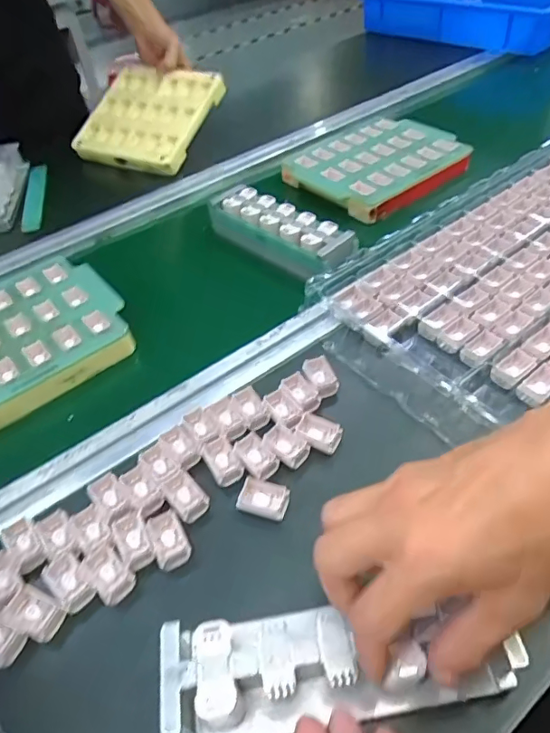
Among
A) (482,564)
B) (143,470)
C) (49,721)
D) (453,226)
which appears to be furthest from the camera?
(453,226)

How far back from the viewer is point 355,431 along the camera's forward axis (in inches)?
16.38

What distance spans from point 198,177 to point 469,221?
0.39 m

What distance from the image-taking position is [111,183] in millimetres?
863

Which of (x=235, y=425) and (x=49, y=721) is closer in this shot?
(x=49, y=721)

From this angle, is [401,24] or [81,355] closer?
[81,355]

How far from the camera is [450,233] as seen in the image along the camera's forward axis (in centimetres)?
55.9

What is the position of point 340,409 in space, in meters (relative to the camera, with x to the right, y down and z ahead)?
(0.056, 0.037, 0.432)

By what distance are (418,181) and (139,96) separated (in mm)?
482

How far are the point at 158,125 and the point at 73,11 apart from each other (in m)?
1.76

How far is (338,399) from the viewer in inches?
17.24

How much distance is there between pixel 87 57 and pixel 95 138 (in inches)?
72.98

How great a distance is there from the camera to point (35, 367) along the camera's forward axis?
47.2 centimetres

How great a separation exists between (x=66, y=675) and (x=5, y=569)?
8.7cm

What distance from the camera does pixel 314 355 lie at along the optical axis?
1.539 feet

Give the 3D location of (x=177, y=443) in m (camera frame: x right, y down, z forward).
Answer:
(-0.079, 0.063, 0.410)

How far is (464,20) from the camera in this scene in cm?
98.3

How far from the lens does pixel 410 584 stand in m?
0.22

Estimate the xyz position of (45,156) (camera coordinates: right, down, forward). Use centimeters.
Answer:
(-38.2, -35.0, 84.1)

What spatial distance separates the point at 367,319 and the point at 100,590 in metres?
0.32

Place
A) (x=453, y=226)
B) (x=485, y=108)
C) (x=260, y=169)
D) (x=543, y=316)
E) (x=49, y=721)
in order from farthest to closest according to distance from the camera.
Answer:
(x=485, y=108) > (x=260, y=169) > (x=453, y=226) > (x=543, y=316) > (x=49, y=721)

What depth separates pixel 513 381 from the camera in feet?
1.38

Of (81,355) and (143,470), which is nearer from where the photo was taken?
(143,470)
